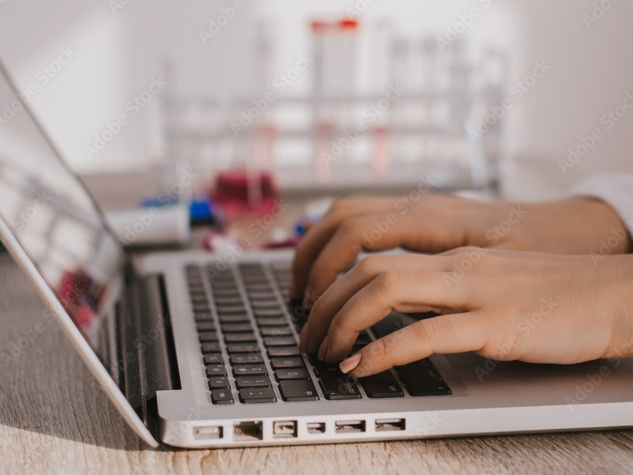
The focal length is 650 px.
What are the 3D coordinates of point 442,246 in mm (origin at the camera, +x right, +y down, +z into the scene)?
(117, 8, 601)

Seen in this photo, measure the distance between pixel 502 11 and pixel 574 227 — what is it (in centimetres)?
177

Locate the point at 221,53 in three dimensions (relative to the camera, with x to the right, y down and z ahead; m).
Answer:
(-0.32, -0.62, 2.17)

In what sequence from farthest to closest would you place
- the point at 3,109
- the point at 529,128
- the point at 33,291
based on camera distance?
the point at 529,128, the point at 33,291, the point at 3,109

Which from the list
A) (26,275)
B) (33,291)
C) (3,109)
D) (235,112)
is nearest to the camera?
(26,275)

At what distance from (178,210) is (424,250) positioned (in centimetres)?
35

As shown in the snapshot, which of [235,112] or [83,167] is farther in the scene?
[83,167]

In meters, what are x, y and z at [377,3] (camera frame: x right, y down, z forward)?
(0.21, -0.78, 2.17)

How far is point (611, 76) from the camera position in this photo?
1547mm

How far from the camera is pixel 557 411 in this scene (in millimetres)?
373

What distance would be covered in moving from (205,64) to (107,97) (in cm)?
36

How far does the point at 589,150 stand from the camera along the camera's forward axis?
1636mm

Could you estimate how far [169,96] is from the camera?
0.92 m

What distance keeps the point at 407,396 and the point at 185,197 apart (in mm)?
646

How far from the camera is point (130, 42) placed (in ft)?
7.05

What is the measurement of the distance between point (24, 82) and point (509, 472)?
2178 millimetres

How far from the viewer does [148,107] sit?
93cm

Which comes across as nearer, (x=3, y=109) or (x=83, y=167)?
(x=3, y=109)

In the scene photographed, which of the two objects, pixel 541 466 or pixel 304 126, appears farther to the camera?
pixel 304 126

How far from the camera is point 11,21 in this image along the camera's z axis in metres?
2.06

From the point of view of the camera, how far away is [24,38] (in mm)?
2087

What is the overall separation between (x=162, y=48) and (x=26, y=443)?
6.38 feet

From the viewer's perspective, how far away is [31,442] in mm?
372
